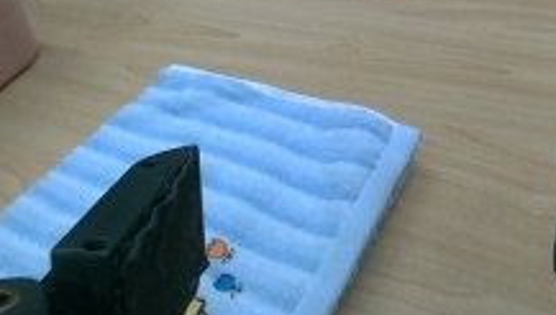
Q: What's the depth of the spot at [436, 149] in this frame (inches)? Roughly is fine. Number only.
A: 11
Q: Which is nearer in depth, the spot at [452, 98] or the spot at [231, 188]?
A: spot at [231, 188]
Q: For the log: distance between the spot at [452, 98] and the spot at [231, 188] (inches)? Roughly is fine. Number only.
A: 5
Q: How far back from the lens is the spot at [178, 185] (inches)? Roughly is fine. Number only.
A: 3
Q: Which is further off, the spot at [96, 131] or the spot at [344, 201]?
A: spot at [96, 131]
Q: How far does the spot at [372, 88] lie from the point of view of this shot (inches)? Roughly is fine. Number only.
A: 12
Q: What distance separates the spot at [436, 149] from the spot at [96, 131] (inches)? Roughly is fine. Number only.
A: 7
